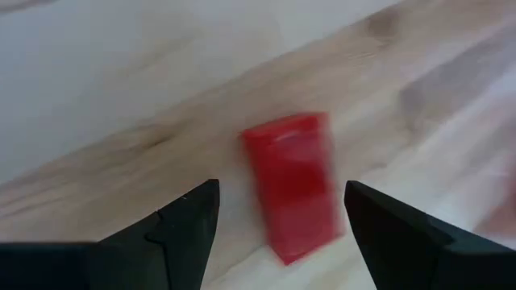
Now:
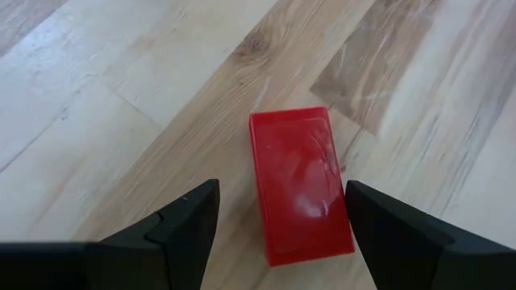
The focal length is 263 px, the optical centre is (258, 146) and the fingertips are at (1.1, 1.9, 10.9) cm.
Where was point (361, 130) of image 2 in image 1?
[407, 145]
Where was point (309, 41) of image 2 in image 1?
[422, 47]
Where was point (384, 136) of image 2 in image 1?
[419, 154]
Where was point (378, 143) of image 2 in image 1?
[413, 157]
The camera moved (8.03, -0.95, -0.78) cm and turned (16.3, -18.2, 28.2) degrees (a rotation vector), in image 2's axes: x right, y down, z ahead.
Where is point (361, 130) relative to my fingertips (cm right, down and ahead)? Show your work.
Match in image 1: (407, 145)
Lens distortion: small
Corrected for the turn = (407, 145) rotated by (-16.3, 18.2, -28.2) degrees = (538, 113)
Parallax in x = 538 − 361 = 177 px
Pixels from centre = 538 − 258 = 280 px
Depth = (focal length × move right − pixels from centre × move ahead) ÷ parallax = (263 × 8.03 − 280 × (-0.78)) ÷ 177 = (2111.89 − (-218.4)) ÷ 177 = 2330.29 ÷ 177 = 13.2 cm
Right of the camera = (x − centre x) × depth ÷ focal length = (361 − 258) × 13.2 ÷ 263 = 5.2 cm
Down from the camera = (y − centre y) × depth ÷ focal length = (130 − 146) × 13.2 ÷ 263 = -0.8 cm
From the fingertips = (right, down, depth) − fingertips = (5.2, -0.8, 13.2) − (1.1, 1.9, 10.9) = (4.1, -2.7, 2.3) cm
Between the fingers? no
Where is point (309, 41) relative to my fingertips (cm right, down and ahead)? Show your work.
Match in image 1: (422, 47)
Lens distortion: small
Corrected for the turn = (422, 47) rotated by (-16.3, 18.2, -28.2) degrees = (471, 17)
Parallax in x = 471 − 309 = 162 px
Pixels from centre = 471 − 258 = 213 px
Depth = (focal length × move right − pixels from centre × move ahead) ÷ parallax = (263 × 8.03 − 213 × (-0.78)) ÷ 162 = (2111.89 − (-166.14)) ÷ 162 = 2278.03 ÷ 162 = 14.1 cm
Right of the camera = (x − centre x) × depth ÷ focal length = (309 − 258) × 14.1 ÷ 263 = 2.7 cm
Down from the camera = (y − centre y) × depth ÷ focal length = (41 − 146) × 14.1 ÷ 263 = -5.6 cm
From the fingertips = (right, down, depth) − fingertips = (2.7, -5.6, 14.1) − (1.1, 1.9, 10.9) = (1.6, -7.5, 3.2) cm
Between the fingers? no
